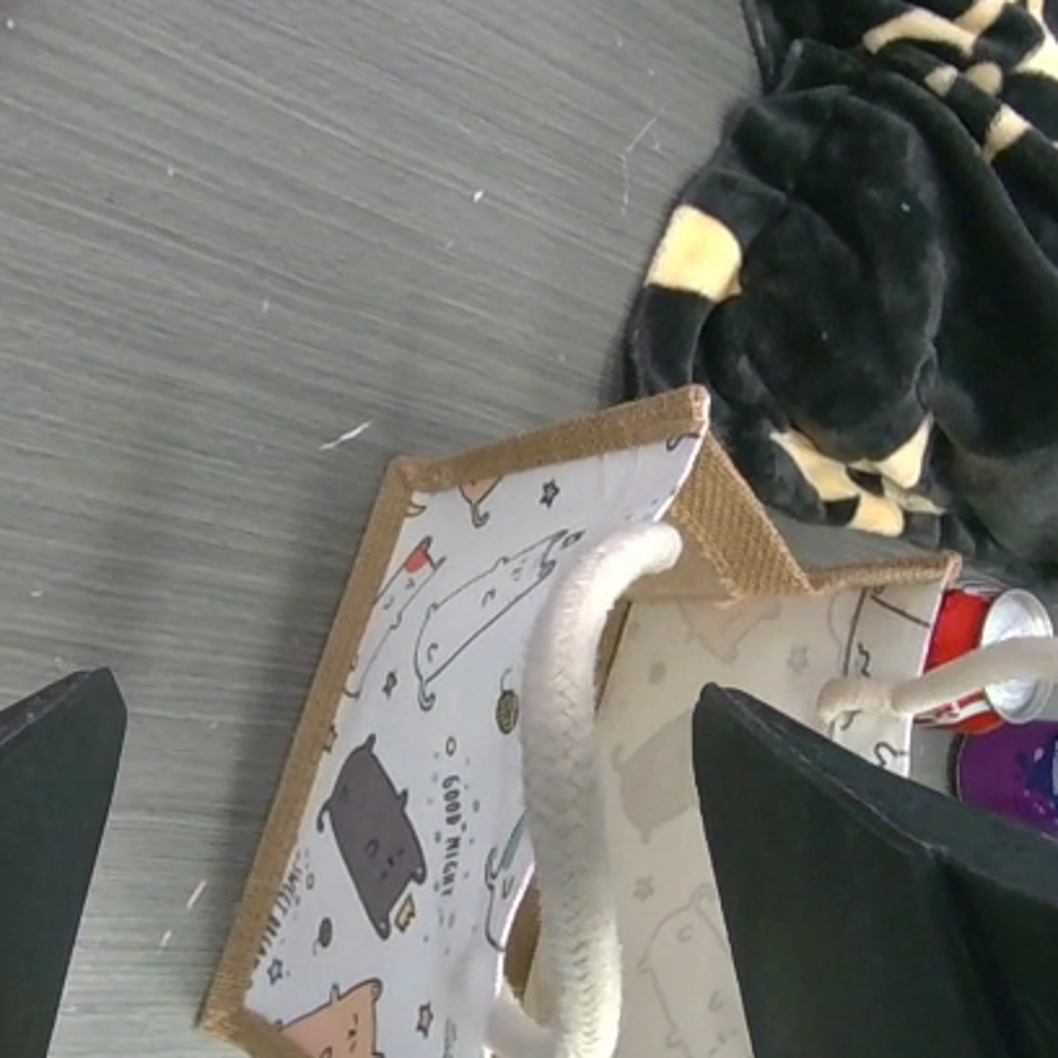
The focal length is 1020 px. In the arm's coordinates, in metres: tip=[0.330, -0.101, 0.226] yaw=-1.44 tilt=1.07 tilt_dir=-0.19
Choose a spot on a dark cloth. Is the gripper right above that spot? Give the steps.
Dark cloth: pixel (947, 278)
Going straight down, the gripper lands at: (82, 688)
Offset right in the picture ~ 0.353 m
Offset up in the picture ~ 0.187 m
Picture right, in the arm's axes = (cos(yaw), sin(yaw)) = (cos(-1.44), sin(-1.44)) = (0.130, -0.991)
Picture up, in the arm's axes = (-sin(yaw), cos(yaw)) = (0.991, 0.130)
Move = offset right * picture right + offset up * picture up = 0.353 * (0.130, -0.991) + 0.187 * (0.991, 0.130) = (0.231, -0.326) m
Target = tip + move = (0.330, -0.101) + (0.231, -0.326) = (0.561, -0.427) m
Distance to move = sqrt(0.231**2 + (-0.326)**2) = 0.400 m
Lined up (within 0.02 m)? 0.400 >= 0.02, so no
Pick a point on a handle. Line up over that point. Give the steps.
Handle: pixel (571, 934)
Going straight down, the gripper lands at: (82, 688)
Offset right in the picture ~ 0.019 m
Offset up in the picture ~ -0.033 m
Picture right, in the arm's axes = (cos(yaw), sin(yaw)) = (cos(-1.44), sin(-1.44)) = (0.130, -0.991)
Picture up, in the arm's axes = (-sin(yaw), cos(yaw)) = (0.991, 0.130)
Move = offset right * picture right + offset up * picture up = 0.019 * (0.130, -0.991) + (-0.033) * (0.991, 0.130) = (-0.030, -0.023) m
Target = tip + move = (0.330, -0.101) + (-0.030, -0.023) = (0.300, -0.124) m
Distance to move = sqrt((-0.030)**2 + (-0.023)**2) = 0.038 m
Already lined up (within 0.02 m)? 0.038 >= 0.02, so no
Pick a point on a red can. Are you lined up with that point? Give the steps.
Red can: pixel (976, 618)
Going straight down, the gripper lands at: (82, 688)
Offset right in the picture ~ 0.317 m
Offset up in the picture ~ 0.030 m
Picture right, in the arm's axes = (cos(yaw), sin(yaw)) = (cos(-1.44), sin(-1.44)) = (0.130, -0.991)
Picture up, in the arm's axes = (-sin(yaw), cos(yaw)) = (0.991, 0.130)
Move = offset right * picture right + offset up * picture up = 0.317 * (0.130, -0.991) + 0.030 * (0.991, 0.130) = (0.071, -0.310) m
Target = tip + move = (0.330, -0.101) + (0.071, -0.310) = (0.401, -0.411) m
Distance to move = sqrt(0.071**2 + (-0.310)**2) = 0.318 m
Lined up (within 0.02 m)? 0.318 >= 0.02, so no
